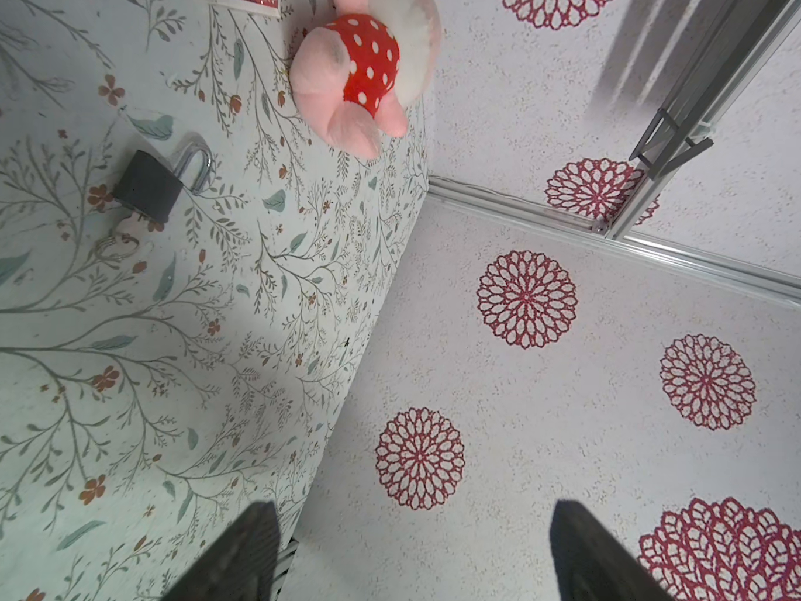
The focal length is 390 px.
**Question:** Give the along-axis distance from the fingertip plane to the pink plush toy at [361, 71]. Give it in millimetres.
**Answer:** 294 millimetres

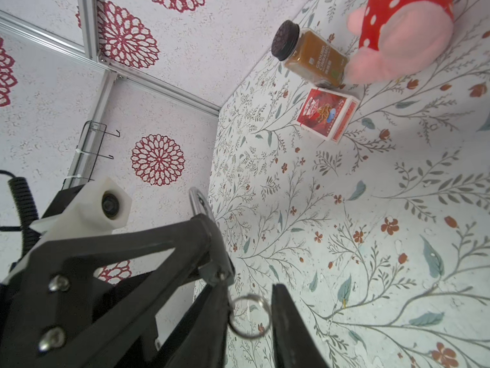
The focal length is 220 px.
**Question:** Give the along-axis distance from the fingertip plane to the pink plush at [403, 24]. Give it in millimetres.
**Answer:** 134 millimetres

